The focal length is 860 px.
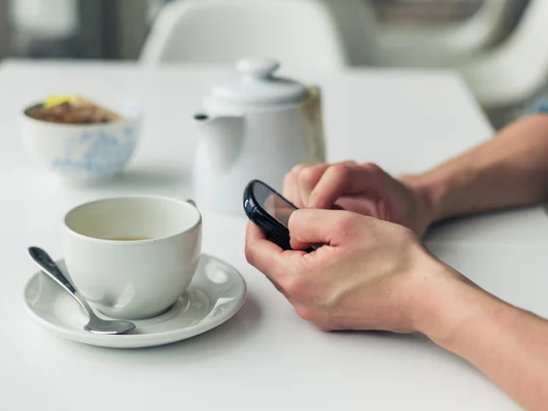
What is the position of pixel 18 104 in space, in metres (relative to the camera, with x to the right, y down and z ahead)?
(-0.39, -0.15, 1.32)

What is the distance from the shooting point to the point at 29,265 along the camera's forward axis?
2.50 ft

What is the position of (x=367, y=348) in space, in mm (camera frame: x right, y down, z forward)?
(69, 106, 637)

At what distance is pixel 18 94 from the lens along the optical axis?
54.1 inches

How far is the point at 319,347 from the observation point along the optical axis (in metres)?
0.64

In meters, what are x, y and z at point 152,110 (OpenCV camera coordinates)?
(-0.18, -0.14, 1.29)

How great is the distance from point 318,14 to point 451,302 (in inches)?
55.0

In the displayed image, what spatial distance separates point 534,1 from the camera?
2737 millimetres

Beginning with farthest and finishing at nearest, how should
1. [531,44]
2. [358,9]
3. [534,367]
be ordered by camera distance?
[358,9] > [531,44] > [534,367]

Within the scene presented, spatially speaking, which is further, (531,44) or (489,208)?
(531,44)

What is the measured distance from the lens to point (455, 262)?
2.61 ft

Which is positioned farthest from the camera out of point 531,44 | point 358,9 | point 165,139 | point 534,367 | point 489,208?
point 358,9

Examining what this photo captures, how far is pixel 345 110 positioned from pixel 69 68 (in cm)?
54

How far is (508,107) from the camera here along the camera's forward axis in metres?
2.75

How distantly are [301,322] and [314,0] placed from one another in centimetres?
162

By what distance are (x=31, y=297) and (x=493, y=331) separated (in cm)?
34

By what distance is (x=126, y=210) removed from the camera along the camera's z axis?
28.2 inches

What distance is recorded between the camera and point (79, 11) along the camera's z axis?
10.2 feet

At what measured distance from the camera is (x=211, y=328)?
631mm

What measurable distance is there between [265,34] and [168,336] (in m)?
1.43

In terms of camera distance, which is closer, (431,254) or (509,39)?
(431,254)

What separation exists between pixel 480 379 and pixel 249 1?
1491 millimetres

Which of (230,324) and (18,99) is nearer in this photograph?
(230,324)
